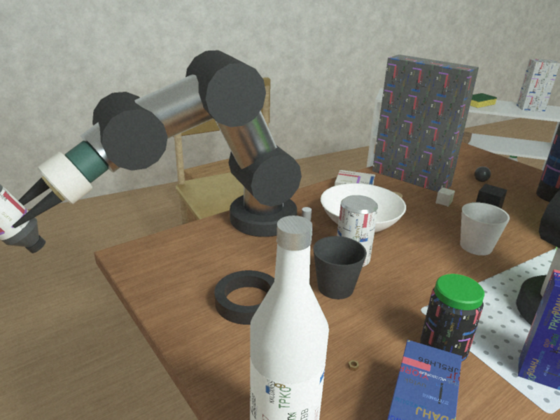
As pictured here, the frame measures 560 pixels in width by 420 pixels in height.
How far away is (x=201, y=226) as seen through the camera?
0.964 metres

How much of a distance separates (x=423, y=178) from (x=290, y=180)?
1.359ft

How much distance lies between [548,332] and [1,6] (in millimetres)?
2488

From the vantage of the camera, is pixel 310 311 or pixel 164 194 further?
pixel 164 194

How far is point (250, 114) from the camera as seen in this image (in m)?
0.802

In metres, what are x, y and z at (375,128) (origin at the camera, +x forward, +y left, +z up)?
(2.042, -0.421, 0.359)

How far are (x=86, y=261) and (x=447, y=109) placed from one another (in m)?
1.775

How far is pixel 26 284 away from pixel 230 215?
1.484 meters

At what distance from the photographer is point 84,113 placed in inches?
98.68

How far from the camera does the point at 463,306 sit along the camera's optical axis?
60.3 cm

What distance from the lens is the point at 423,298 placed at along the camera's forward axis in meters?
0.782

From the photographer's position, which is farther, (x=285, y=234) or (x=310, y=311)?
(x=310, y=311)

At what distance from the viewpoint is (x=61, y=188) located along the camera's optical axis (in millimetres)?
750

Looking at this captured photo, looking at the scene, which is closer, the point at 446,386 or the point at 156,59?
the point at 446,386

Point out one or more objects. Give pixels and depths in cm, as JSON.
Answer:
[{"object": "box", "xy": [423, 120], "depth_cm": 109.3}, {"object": "jar", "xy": [453, 314], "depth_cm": 61.0}, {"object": "ball", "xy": [482, 173], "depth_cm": 117.3}]

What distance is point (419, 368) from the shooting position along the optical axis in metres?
0.559

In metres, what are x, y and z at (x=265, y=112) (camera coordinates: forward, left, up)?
(1.920, 0.059, 0.404)

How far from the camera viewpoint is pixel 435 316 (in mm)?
631
